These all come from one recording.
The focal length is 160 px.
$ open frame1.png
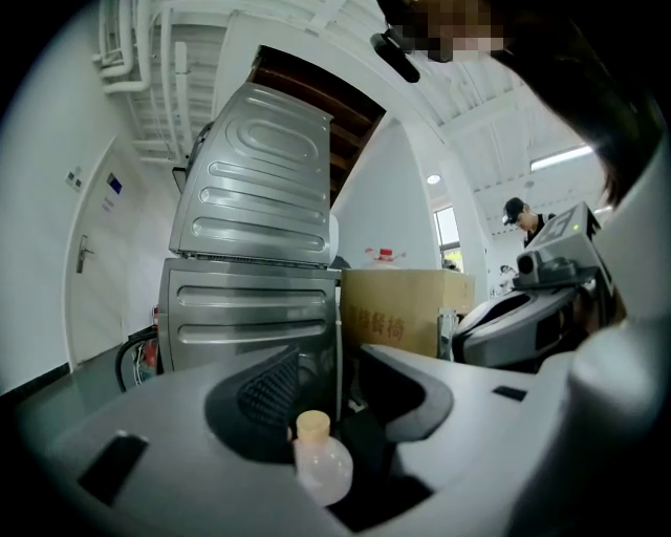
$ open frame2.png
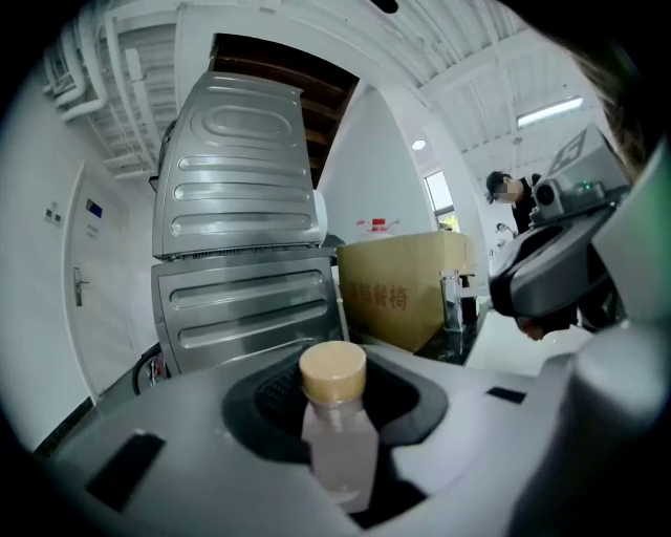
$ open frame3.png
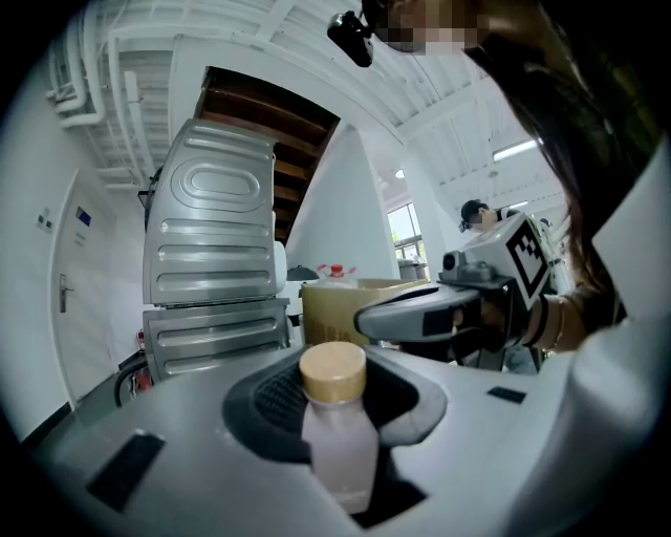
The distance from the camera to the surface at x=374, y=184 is 1160 mm.
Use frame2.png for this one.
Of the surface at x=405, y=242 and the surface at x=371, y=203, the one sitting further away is the surface at x=371, y=203.
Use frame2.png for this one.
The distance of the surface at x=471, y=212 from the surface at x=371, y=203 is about 1065 mm.
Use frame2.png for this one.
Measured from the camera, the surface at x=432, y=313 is 457 mm away.
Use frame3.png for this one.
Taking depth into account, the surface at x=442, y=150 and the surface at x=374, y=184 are 1817 mm apart.
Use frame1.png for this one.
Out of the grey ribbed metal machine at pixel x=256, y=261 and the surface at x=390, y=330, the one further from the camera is the surface at x=390, y=330.
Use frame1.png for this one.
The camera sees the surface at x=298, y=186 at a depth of 488 mm.
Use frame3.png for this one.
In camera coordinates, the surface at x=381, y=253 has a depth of 1147 mm.
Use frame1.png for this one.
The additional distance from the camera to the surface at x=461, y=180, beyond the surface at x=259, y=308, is 1029 mm.
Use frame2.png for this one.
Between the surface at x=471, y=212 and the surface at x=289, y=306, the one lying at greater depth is the surface at x=471, y=212.
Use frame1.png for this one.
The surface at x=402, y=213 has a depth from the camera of 1186 mm.
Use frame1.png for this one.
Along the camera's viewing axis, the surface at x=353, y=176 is 1704 mm out.
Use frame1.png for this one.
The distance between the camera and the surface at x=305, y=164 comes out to 514 mm.
